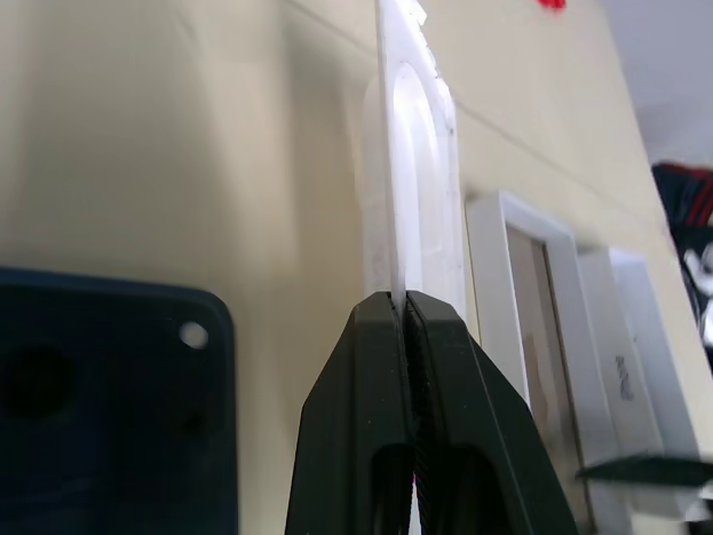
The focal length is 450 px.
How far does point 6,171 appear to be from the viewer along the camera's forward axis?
10.8cm

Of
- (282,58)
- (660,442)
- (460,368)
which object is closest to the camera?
(460,368)

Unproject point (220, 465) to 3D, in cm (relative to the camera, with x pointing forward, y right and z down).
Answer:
(11.7, -3.6, 5.2)

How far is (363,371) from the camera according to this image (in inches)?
2.61

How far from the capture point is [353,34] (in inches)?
8.85

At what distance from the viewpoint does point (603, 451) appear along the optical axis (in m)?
0.266

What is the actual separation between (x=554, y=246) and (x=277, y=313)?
22.7 centimetres

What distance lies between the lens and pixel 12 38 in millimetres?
117

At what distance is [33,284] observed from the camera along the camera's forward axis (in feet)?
0.323

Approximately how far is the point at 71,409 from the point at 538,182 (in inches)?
13.00

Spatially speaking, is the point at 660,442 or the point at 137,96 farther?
the point at 660,442

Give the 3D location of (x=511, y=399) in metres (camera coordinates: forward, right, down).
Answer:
(0.065, 0.022, 0.019)

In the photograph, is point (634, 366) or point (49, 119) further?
point (634, 366)

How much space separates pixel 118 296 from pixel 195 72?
3.41 inches

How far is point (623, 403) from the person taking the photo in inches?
11.77

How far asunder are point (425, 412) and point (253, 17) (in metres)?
0.176

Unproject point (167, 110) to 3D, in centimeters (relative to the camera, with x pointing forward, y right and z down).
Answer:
(14.3, -6.0, -5.0)

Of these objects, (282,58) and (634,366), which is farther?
(634,366)

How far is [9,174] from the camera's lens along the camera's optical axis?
0.108 metres

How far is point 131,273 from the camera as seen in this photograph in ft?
0.401

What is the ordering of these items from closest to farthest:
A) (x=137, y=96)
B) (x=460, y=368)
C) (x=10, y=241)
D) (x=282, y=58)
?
(x=460, y=368) < (x=10, y=241) < (x=137, y=96) < (x=282, y=58)

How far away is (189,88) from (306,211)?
58 mm

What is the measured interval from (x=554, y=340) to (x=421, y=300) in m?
0.229
